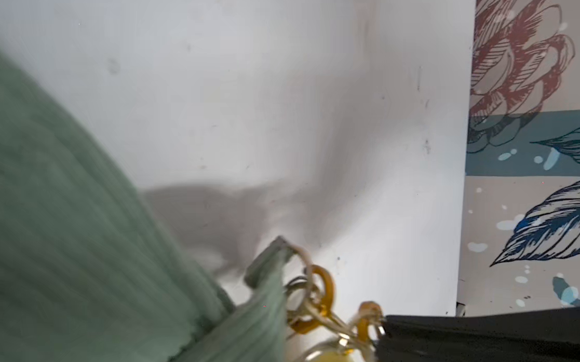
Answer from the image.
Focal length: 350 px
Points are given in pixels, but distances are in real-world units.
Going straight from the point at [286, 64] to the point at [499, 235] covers 54.7 centimeters.
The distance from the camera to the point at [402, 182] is 30.8 centimeters.
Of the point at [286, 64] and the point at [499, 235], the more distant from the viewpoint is the point at [499, 235].
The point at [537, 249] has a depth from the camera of 55.2 centimeters.
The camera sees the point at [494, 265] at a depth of 58.8 centimeters.
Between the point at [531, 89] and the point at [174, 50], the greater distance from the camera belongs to the point at [531, 89].
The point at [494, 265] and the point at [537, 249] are 6.3 centimeters apart.
